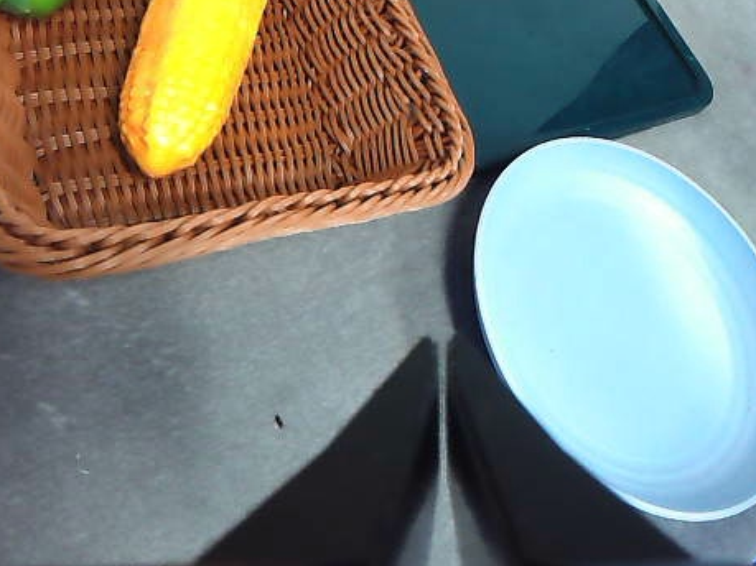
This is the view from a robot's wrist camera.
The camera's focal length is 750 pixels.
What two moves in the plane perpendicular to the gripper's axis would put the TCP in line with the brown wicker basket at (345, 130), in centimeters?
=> left 4.9 cm, down 3.5 cm
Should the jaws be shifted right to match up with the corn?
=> no
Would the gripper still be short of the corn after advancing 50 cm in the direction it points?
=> no
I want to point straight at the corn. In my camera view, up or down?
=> up
